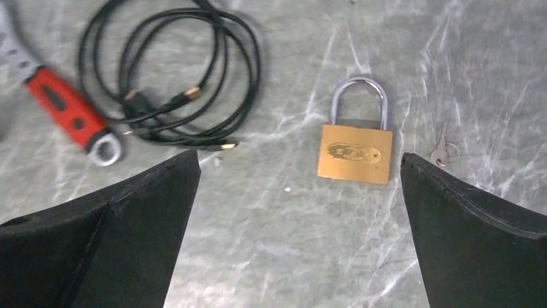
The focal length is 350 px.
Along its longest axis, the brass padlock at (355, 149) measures 0.101 meters.
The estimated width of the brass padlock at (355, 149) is 0.065 meters.
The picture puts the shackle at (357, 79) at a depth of 0.341 meters.
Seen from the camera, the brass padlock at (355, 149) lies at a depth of 0.321 meters.
